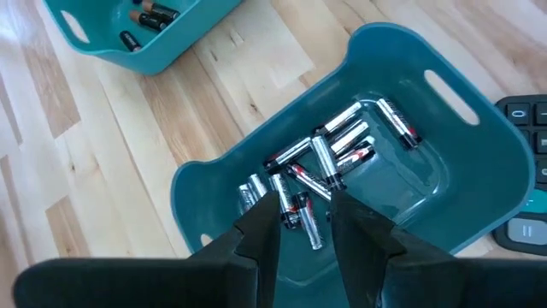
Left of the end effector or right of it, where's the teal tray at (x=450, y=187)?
Right
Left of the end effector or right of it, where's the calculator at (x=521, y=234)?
Right
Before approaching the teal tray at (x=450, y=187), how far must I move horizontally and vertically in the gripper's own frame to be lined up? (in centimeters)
Right 12.5 cm / down 4.2 cm
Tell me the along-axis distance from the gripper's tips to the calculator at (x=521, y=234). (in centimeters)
Roughly 6.8 cm
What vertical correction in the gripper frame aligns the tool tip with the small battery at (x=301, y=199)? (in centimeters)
Down 6.3 cm
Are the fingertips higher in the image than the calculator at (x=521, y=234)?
Yes
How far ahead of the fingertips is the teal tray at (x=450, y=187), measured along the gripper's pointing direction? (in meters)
Roughly 0.100 m
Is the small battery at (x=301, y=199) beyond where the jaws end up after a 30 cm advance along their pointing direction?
No
